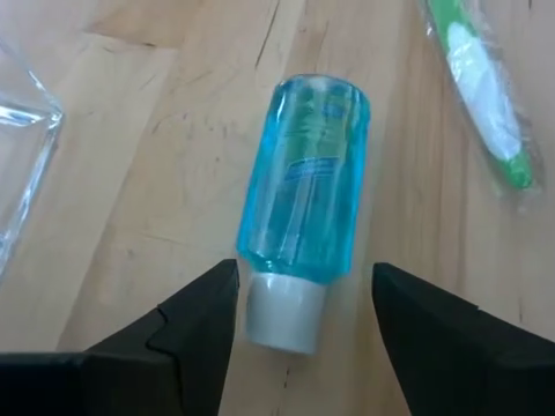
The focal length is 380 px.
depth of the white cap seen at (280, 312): 4.2 in.
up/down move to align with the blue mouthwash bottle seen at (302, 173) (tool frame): 1.1 in up.
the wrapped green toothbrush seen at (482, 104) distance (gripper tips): 3.6 in.
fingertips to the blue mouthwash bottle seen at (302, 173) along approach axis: 0.6 in.
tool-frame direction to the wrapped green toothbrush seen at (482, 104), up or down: Up.
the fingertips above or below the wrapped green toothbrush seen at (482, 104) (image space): Below.
